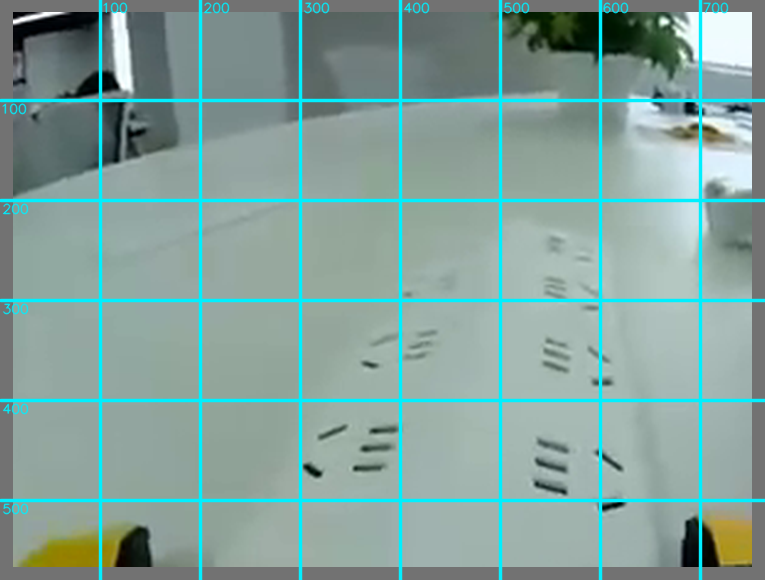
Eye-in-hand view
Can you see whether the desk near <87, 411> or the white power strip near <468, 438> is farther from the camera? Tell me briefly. The desk, by depth.
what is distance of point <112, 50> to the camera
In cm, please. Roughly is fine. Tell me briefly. I'd say 448 cm.
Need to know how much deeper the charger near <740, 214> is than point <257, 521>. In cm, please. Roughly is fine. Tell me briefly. 18 cm farther.
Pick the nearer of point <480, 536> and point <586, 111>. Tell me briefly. Point <480, 536>, it seems.
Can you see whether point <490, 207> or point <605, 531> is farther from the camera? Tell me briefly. Probably point <490, 207>.
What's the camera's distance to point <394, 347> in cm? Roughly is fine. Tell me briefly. I'd say 15 cm.
